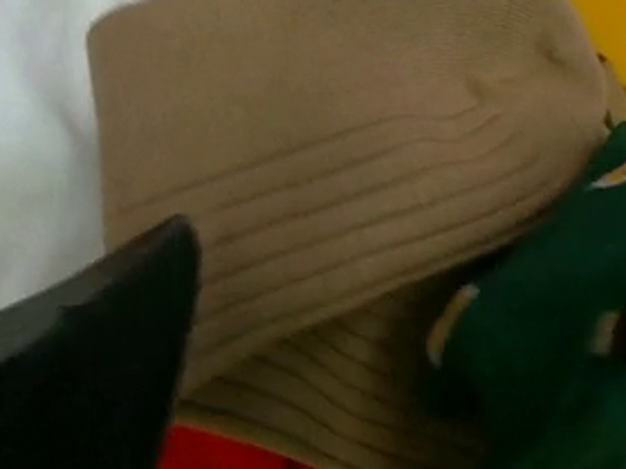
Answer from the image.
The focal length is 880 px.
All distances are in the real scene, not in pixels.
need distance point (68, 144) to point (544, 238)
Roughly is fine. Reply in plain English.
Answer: That's roughly 4 inches.
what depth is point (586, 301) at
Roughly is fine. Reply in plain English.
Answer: About 6 inches.
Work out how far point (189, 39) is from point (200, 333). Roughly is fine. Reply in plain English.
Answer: My estimate is 2 inches.
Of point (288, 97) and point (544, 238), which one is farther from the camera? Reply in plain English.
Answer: Point (288, 97) lies farther out.
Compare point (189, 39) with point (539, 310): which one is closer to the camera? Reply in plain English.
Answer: The closer one is point (539, 310).
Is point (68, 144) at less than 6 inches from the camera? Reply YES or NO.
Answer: NO
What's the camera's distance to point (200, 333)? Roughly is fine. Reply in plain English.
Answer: Looks like 7 inches.
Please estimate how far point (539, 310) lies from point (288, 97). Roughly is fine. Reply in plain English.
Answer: I get 3 inches.
